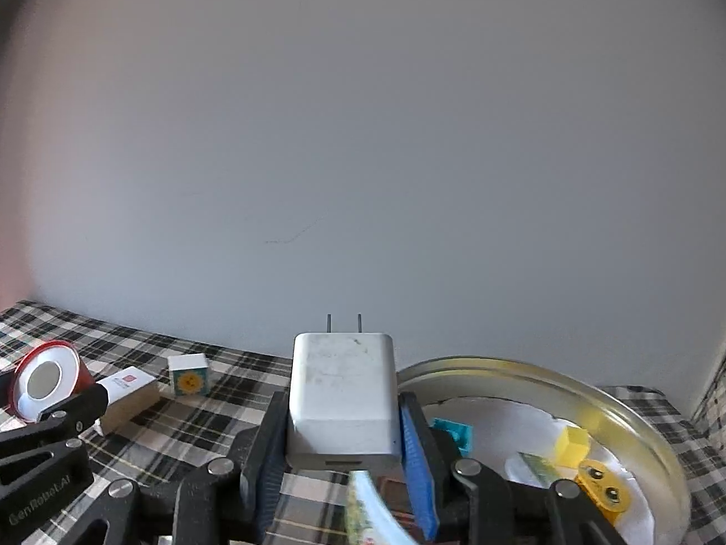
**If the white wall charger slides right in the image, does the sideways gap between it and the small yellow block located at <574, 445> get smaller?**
yes

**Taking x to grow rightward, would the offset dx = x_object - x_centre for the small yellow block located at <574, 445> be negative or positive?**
positive

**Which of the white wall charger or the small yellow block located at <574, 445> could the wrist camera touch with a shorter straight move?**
the white wall charger

